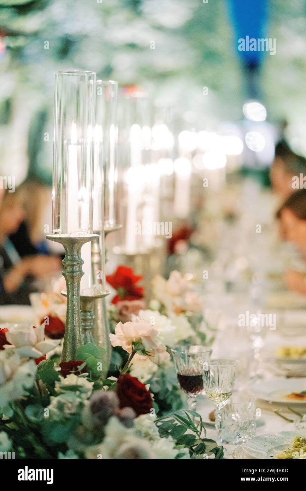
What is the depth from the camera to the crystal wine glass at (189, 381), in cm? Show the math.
Edges: (204, 346), (190, 409)
True span parallel to the image plane ≈ 15.6 cm
Span in pixels = √((204 - 190)² + (409 - 346)²) = 65 px
Focal length ≈ 600 px
Depth = focal length · true span / span in pixels = 600 · 15.6 / 65 = 144.0 cm
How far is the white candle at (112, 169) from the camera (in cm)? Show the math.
Edges: (113, 124), (112, 228)
True span parallel to the image plane ≈ 30.4 cm
Span in pixels = √((113 - 112)² + (228 - 124)²) = 104 px
Depth = focal length · true span / span in pixels = 600 · 30.4 / 104 = 175.4 cm
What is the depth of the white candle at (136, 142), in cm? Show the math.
Edges: (135, 124), (135, 167)
True span parallel to the image plane ≈ 18.5 cm
Span in pixels = 167 - 124 = 43 px
Depth = focal length · true span / span in pixels = 600 · 18.5 / 43 = 258.1 cm
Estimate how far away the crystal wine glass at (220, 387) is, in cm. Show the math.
Edges: (221, 358), (217, 409)
True span parallel to the image plane ≈ 11.8 cm
Span in pixels = √((221 - 217)² + (409 - 358)²) = 51 px
Depth = focal length · true span / span in pixels = 600 · 11.8 / 51 = 138.8 cm
